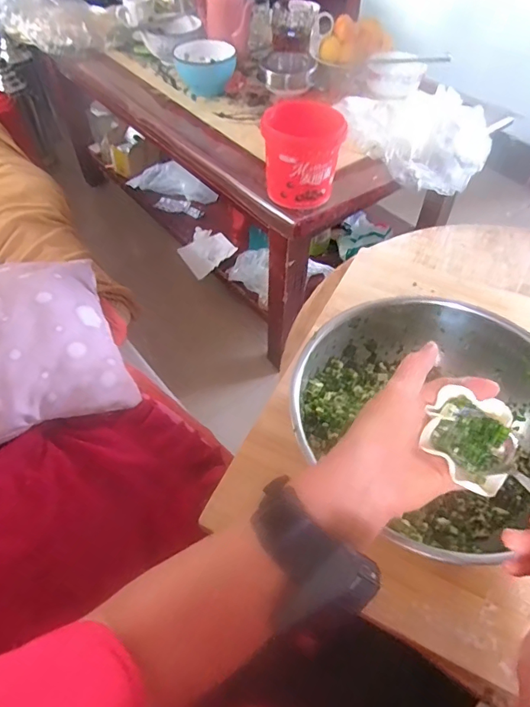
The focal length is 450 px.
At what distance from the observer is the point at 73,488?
57.2cm

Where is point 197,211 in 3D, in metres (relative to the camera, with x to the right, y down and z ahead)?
(-0.203, -0.427, 1.364)

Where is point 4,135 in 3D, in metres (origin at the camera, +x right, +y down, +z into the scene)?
(-0.616, -0.514, 1.074)

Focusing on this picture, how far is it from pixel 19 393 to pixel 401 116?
79.7 cm

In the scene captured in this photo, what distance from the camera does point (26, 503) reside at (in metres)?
0.56

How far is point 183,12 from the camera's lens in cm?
123.9

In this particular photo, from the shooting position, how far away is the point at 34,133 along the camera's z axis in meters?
1.64

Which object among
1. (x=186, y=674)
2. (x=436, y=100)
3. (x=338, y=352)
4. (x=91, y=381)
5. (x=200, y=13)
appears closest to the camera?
(x=186, y=674)

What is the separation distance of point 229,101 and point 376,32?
1.286 feet

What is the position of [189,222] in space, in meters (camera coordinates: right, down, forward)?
(-0.222, -0.386, 1.340)

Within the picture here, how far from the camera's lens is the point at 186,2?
48.63 inches

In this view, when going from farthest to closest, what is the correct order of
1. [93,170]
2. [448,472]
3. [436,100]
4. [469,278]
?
[93,170], [436,100], [469,278], [448,472]

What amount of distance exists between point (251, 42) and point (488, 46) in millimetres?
1422

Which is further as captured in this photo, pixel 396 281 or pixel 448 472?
pixel 396 281

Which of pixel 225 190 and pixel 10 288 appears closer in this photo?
pixel 10 288

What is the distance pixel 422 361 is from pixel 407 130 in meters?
0.68

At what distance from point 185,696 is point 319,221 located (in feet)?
2.25

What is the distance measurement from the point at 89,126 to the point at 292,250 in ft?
3.86

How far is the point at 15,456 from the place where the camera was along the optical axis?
580 millimetres

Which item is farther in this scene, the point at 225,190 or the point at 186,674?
the point at 225,190

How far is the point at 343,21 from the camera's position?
3.657 ft

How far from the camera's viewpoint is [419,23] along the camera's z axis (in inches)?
78.82

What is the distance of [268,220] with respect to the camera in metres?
0.82
